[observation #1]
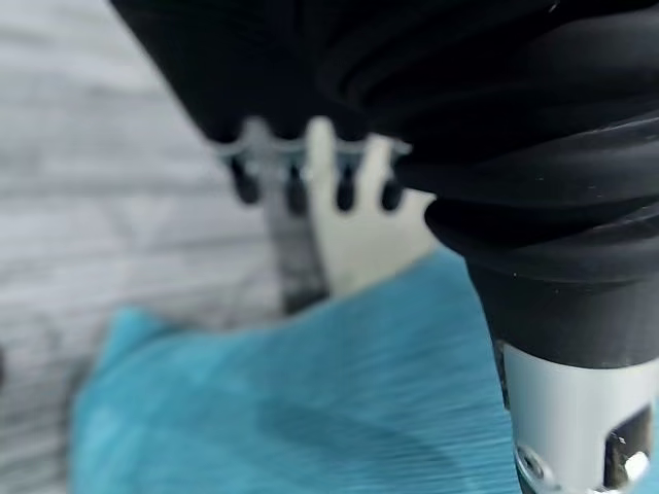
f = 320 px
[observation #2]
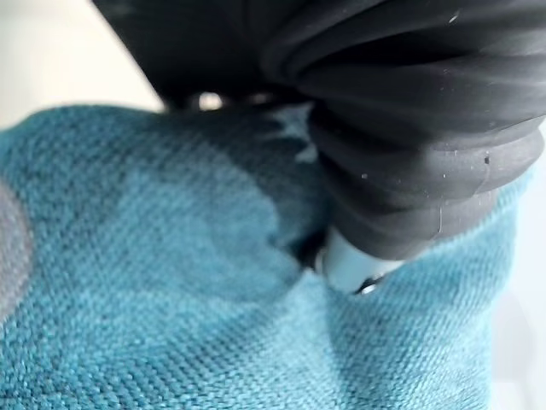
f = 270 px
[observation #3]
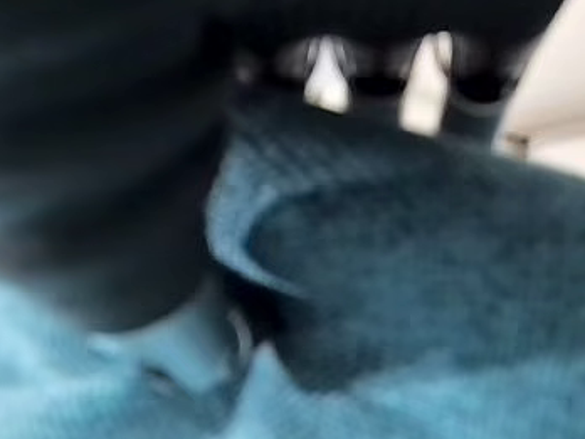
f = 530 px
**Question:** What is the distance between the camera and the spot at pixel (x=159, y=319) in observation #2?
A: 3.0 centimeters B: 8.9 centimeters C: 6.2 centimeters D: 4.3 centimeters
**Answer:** B

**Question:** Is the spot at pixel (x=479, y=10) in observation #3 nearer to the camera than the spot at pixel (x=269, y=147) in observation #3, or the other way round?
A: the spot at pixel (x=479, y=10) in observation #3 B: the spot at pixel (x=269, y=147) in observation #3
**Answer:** A

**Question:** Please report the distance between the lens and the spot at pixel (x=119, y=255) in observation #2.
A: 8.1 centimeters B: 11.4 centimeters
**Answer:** A

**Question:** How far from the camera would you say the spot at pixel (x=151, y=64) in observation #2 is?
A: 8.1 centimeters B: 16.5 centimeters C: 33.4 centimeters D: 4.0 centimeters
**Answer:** A

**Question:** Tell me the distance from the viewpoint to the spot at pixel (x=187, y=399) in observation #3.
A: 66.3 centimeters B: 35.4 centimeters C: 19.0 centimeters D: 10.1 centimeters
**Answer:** D

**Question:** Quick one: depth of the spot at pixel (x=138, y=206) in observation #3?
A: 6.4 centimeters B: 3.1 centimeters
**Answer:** A

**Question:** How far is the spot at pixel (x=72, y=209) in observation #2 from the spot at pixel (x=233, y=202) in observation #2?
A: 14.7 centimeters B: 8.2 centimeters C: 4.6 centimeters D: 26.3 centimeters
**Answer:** C

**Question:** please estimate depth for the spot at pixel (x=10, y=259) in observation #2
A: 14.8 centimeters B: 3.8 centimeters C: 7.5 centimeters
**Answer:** C

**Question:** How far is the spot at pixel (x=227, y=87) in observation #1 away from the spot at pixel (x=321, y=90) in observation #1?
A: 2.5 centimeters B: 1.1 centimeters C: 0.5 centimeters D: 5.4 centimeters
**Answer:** A

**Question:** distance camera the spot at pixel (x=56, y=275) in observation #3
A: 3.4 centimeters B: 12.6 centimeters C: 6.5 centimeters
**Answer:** C

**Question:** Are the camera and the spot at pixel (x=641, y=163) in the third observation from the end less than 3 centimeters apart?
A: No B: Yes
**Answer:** A

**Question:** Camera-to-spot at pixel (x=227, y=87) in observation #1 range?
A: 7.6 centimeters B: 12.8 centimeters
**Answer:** A

